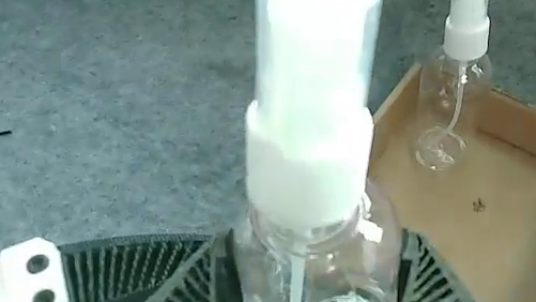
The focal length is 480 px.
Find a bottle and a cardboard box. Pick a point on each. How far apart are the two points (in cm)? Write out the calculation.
Bottle: pixel (457, 77), depth: about 27.1 cm
Cardboard box: pixel (523, 216), depth: about 31.7 cm
Difference in the image plane: about 10.0 cm
Depth difference = 31.7 - 27.1 = 4.6 cm
Total distance = sqrt(difference in the image plane^2 + depth difference^2) = sqrt(10.0^2 + 4.6^2) = 11.0 cm
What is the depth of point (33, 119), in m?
0.392
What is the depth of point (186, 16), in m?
0.444
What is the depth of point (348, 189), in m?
0.097
